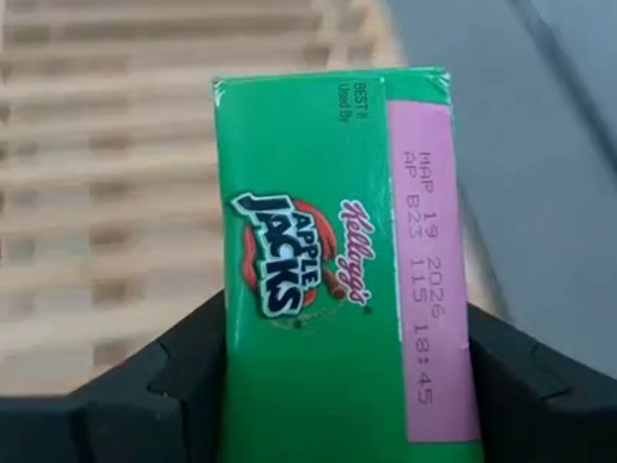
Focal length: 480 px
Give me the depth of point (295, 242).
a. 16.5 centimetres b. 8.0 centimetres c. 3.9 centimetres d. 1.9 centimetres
b
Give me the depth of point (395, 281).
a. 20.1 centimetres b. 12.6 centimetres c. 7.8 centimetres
c
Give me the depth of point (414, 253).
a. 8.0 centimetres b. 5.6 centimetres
a
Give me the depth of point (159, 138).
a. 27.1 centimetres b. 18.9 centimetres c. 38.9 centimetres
a
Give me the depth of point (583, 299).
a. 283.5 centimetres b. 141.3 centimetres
b
